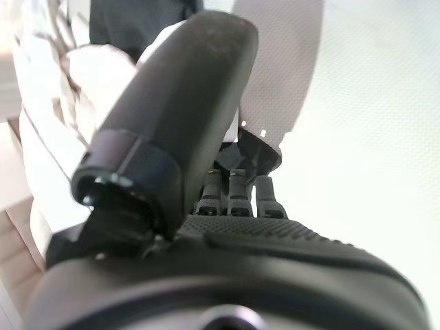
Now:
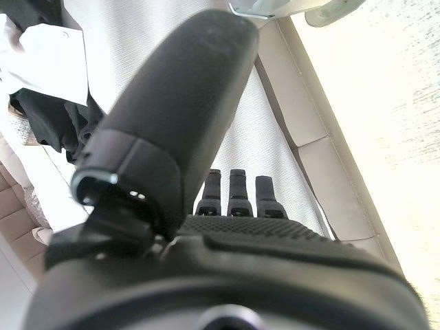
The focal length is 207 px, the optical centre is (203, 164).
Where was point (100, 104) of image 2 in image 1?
[256, 134]
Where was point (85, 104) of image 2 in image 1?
[233, 138]
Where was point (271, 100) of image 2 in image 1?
out of view
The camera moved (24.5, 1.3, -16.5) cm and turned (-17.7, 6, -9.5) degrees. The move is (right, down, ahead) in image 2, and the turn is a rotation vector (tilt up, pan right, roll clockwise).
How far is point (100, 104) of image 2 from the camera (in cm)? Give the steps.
Match in image 1: (256, 134)
Lens distortion: small
Without the rotation = (256, 134) rotated by (17.7, -6, 9.5) degrees = (247, 74)
Parallax in x = 247 - 100 = 147 px
Pixels from centre = 247 - 203 = 44 px
Depth = (focal length * move right - pixels from centre * move ahead) / parallax = (207 * 24.5 - 44 * (-16.5)) / 147 = (5071.5 - (-726)) / 147 = 5797.5 / 147 = 39.4 cm
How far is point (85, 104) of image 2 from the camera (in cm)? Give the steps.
Match in image 1: (233, 138)
Lens distortion: small
Without the rotation = (233, 138) rotated by (17.7, -6, 9.5) degrees = (222, 73)
Parallax in x = 222 - 85 = 137 px
Pixels from centre = 222 - 203 = 19 px
Depth = (focal length * move right - pixels from centre * move ahead) / parallax = (207 * 24.5 - 19 * (-16.5)) / 137 = (5071.5 - (-313.5)) / 137 = 5385 / 137 = 39.3 cm
